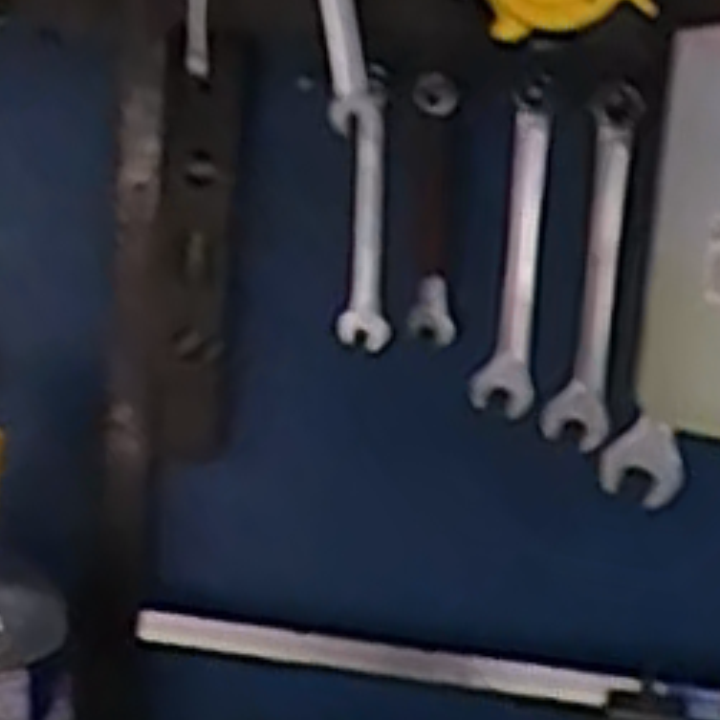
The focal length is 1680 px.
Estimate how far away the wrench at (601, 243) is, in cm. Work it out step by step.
Opposite edges: (617, 81), (580, 449)
Physical size parallel to the image plane ≈ 18.9 cm
Apparent size = √((617 - 580)² + (449 - 81)²) = 370 px
Depth = focal length · physical size / apparent size = 1680 · 18.9 / 370 = 85.8 cm
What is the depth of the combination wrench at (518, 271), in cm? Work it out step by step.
Opposite edges: (528, 82), (506, 418)
Physical size parallel to the image plane ≈ 17.3 cm
Apparent size = √((528 - 506)² + (418 - 82)²) = 337 px
Depth = focal length · physical size / apparent size = 1680 · 17.3 / 337 = 86.2 cm
